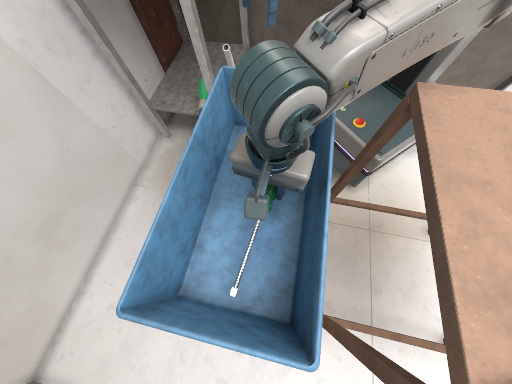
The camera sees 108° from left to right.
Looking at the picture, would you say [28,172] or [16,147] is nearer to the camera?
[16,147]

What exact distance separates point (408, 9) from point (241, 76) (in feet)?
0.442

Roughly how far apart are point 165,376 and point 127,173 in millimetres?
839

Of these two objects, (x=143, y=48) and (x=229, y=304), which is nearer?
(x=229, y=304)

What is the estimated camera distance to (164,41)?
94.8cm

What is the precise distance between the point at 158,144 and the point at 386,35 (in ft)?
3.745

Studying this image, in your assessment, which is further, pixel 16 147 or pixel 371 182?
pixel 371 182

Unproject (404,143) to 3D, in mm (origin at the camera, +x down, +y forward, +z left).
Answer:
(-182, 704, -557)

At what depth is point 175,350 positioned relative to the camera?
0.688 meters

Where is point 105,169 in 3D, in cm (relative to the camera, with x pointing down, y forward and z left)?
(-9.5, 79.4, 63.8)

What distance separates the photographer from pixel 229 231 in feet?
1.271

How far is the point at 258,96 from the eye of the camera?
144 mm

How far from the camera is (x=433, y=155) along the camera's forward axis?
242 millimetres

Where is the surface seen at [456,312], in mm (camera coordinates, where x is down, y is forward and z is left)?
(113, 176, -188)

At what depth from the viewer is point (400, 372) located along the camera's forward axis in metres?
0.233

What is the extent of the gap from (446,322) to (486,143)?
0.233 m

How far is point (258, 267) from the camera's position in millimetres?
358

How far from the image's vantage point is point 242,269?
0.310 m

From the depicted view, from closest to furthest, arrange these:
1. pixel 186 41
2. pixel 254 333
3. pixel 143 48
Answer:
pixel 254 333 < pixel 143 48 < pixel 186 41

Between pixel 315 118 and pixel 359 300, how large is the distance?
83.1 centimetres

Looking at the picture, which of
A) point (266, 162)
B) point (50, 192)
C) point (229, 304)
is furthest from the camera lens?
point (50, 192)

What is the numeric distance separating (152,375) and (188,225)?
717mm

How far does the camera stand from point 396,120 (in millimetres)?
341
